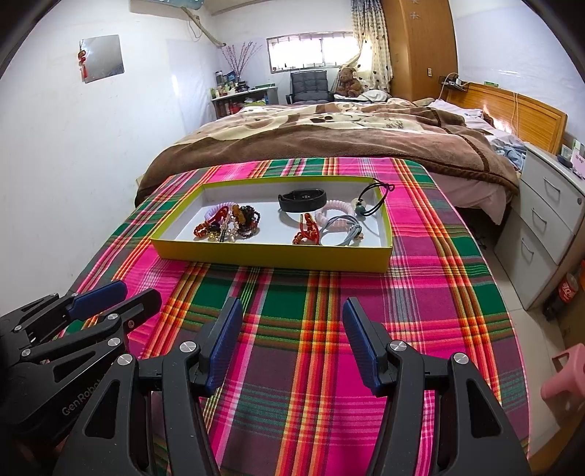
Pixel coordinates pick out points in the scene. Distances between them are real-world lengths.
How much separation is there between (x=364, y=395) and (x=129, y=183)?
1.81 meters

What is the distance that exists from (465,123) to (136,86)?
238.8cm

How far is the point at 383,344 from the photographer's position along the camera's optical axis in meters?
0.08

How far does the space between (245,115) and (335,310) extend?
140.9cm

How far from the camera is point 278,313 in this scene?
0.19 m

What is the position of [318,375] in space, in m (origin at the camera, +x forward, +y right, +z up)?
(0.143, 0.020, -0.095)

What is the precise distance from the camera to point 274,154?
758mm

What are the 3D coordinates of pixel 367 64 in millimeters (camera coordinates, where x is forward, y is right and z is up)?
(1984, 947, 2229)

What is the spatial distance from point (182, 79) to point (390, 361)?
264.4 centimetres

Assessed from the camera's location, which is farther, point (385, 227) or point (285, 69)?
point (285, 69)

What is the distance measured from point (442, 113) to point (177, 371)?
1555mm

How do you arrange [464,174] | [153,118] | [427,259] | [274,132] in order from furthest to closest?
[153,118] > [274,132] > [464,174] > [427,259]

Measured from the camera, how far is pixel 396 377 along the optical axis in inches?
2.42

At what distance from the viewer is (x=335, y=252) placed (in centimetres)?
20.0

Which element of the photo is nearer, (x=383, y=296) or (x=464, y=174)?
(x=383, y=296)

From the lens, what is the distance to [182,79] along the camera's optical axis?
5.442 feet

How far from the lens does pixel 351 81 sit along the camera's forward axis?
6.907 ft

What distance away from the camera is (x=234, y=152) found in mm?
777

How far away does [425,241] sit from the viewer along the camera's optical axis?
229 mm

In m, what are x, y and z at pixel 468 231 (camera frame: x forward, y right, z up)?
(0.231, 0.238, 0.019)

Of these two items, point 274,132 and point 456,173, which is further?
point 274,132

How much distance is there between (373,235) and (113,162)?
5.595ft

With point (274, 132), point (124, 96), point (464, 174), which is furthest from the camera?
point (124, 96)
